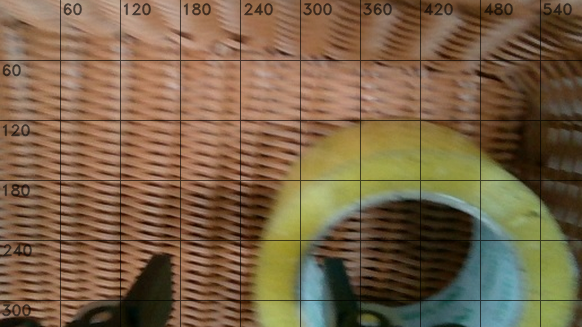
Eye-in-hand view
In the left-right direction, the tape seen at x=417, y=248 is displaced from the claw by eight centimetres right.
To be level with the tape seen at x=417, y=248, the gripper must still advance five centimetres.
